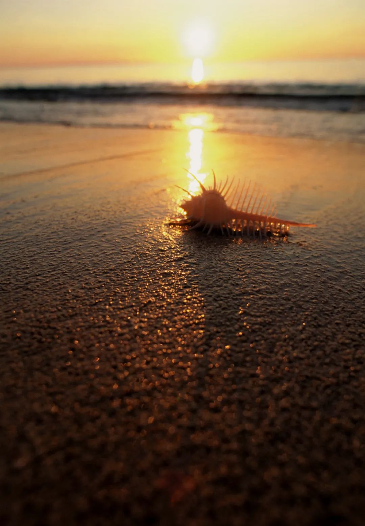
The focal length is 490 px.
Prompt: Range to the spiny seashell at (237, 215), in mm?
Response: 375 mm

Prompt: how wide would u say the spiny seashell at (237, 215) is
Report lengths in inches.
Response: 1.6 in

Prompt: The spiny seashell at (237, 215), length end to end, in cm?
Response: 10.5 cm

